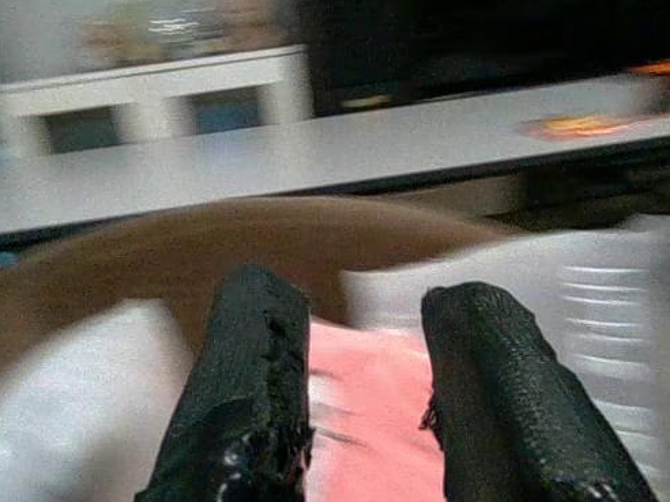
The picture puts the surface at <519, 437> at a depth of 6.2 cm.
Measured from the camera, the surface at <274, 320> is 7.8 cm away.
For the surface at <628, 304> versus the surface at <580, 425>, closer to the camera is the surface at <580, 425>.
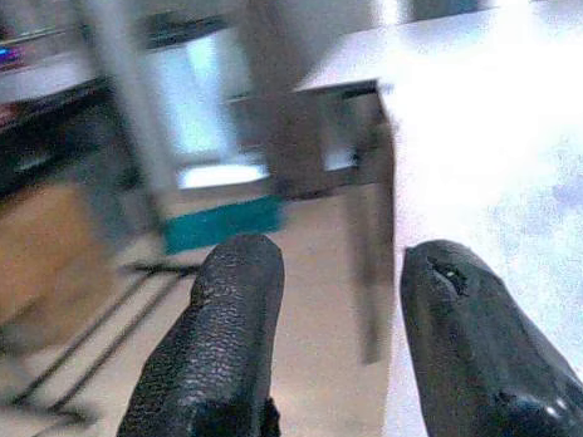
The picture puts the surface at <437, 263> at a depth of 8.0 cm.
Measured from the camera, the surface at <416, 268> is 8.4 cm away.
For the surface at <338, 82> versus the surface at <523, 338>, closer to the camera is the surface at <523, 338>.
